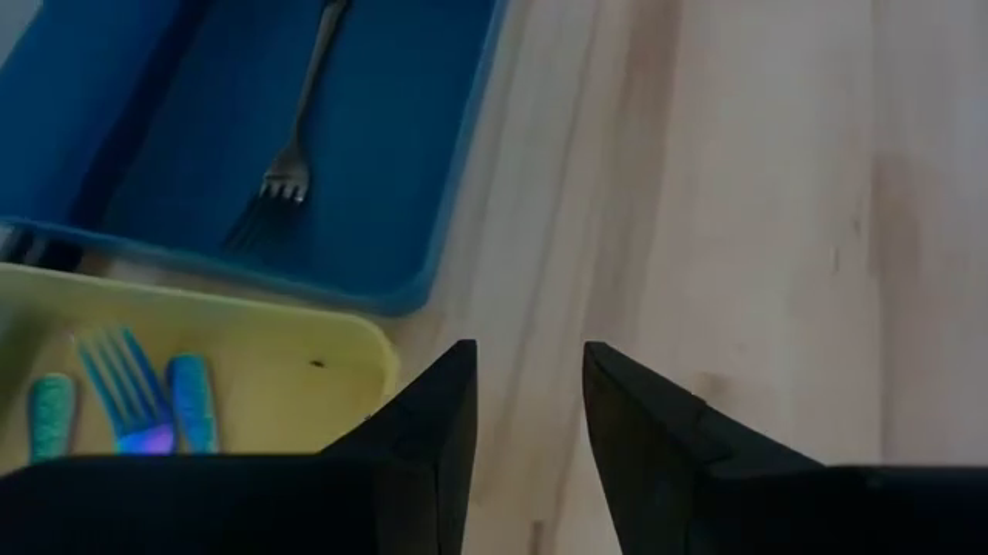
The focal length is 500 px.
Operator: the move, not forward, that aims the claw at the dark grey metal fork near 286,184?
Robot: left 11.6 cm and up 1.7 cm
Operator: Measure the sideways offset of the handle near 331,23 from the jaws.
Robot: left 10.5 cm
Operator: pointing at the blue tray near 152,84: required horizontal and vertical move
Robot: left 19.1 cm and up 6.5 cm
Operator: Guess how far the dark grey metal fork near 286,184 is from the lens.
Robot: 24.8 cm
Operator: teleop check: sideways distance from claw to the blue-handled fork near 111,353?
Robot: left 18.5 cm
